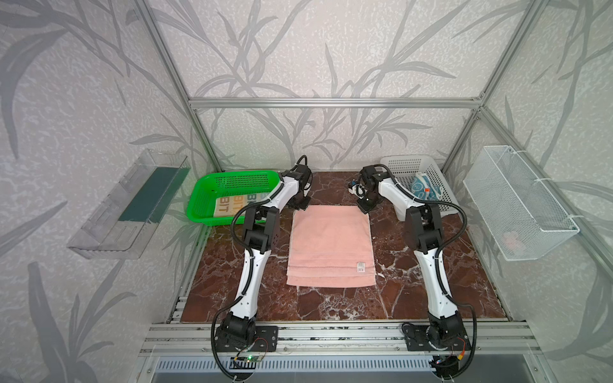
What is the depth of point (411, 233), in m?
0.659
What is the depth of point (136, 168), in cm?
72.1
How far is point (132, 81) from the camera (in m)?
0.710
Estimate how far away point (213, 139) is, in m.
1.122
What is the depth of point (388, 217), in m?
1.063
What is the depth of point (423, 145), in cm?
117.1
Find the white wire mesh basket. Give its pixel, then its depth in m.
(520, 229), 0.785 m
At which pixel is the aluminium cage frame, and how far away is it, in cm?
(196, 104), 95.5 cm
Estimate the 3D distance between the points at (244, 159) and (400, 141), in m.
0.793
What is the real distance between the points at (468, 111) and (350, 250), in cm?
78.9
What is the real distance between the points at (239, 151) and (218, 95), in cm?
29.3
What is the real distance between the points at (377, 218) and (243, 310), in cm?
65.5
